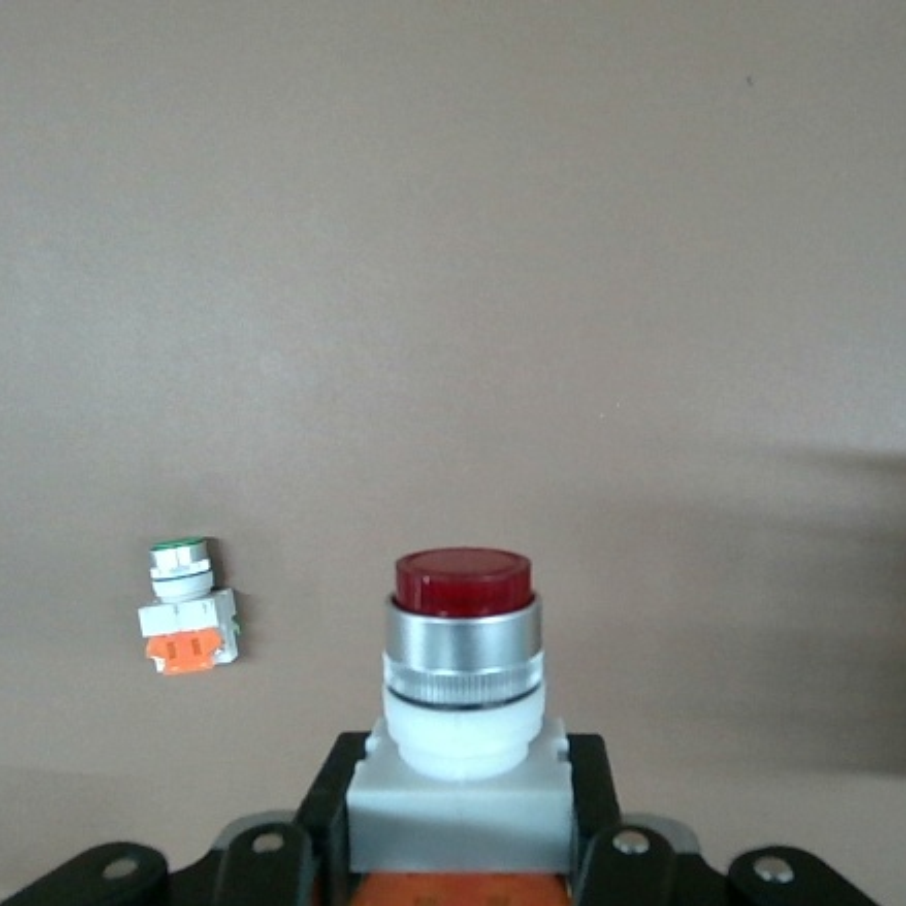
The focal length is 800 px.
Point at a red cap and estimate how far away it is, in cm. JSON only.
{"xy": [465, 580], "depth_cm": 12.9}
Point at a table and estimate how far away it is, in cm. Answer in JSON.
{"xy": [719, 795], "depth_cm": 42.7}
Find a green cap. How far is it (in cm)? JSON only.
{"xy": [184, 611], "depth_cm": 38.1}
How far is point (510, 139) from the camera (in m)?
0.391
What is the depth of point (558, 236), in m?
0.397
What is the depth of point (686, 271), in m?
0.400
